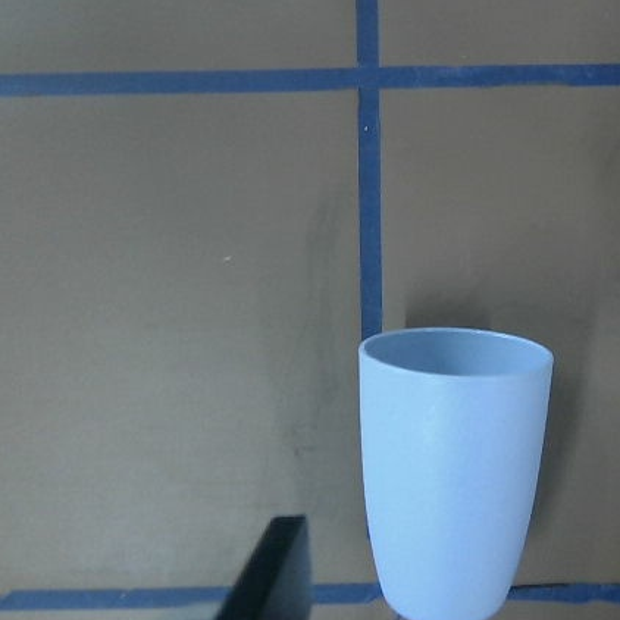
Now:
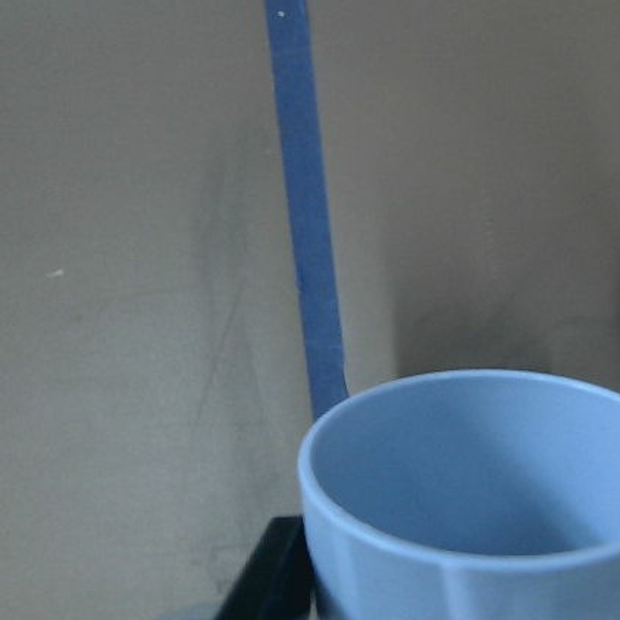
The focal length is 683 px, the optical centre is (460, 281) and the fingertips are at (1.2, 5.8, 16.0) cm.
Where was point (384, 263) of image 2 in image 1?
[408, 266]
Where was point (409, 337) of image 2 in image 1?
[418, 309]
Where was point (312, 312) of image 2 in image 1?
[367, 290]
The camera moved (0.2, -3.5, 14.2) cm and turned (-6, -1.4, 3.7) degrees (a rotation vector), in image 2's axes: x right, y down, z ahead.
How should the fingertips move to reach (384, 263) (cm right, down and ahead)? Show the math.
In image 1: (408, 266)
Lens distortion: small
Corrected for the turn = (408, 266) rotated by (6, 1.4, -3.7) degrees = (421, 197)
Parallax in y = 197 - 263 = -66 px
Pixels from centre = 197 - 281 = -84 px
Depth = (focal length * move down - pixels from centre * move ahead) / parallax = (683 * (-3.5) - (-84) * 14.2) / (-66) = (-2390.5 - (-1192.8)) / (-66) = -1197.7 / (-66) = 18.1 cm
Right of the camera = (x - centre x) * depth / focal length = (384 - 460) * 18.1 / 683 = -2.0 cm
Down from the camera = (y - centre y) * depth / focal length = (263 - 281) * 18.1 / 683 = -0.5 cm
From the fingertips = (right, down, depth) - fingertips = (-2.0, -0.5, 18.1) - (1.2, 5.8, 16.0) = (-3.2, -6.3, 2.1) cm
Is that point where the fingertips would close? no
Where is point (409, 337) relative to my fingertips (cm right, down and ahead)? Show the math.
In image 1: (418, 309)
Lens distortion: small
Corrected for the turn = (418, 309) rotated by (6, 1.4, -3.7) degrees = (434, 240)
Parallax in y = 240 - 337 = -97 px
Pixels from centre = 240 - 281 = -41 px
Depth = (focal length * move down - pixels from centre * move ahead) / parallax = (683 * (-3.5) - (-41) * 14.2) / (-97) = (-2390.5 - (-582.2)) / (-97) = -1808.3 / (-97) = 18.6 cm
Right of the camera = (x - centre x) * depth / focal length = (409 - 460) * 18.6 / 683 = -1.4 cm
Down from the camera = (y - centre y) * depth / focal length = (337 - 281) * 18.6 / 683 = 1.5 cm
From the fingertips = (right, down, depth) - fingertips = (-1.4, 1.5, 18.6) - (1.2, 5.8, 16.0) = (-2.6, -4.3, 2.6) cm
Is that point where the fingertips would close? no
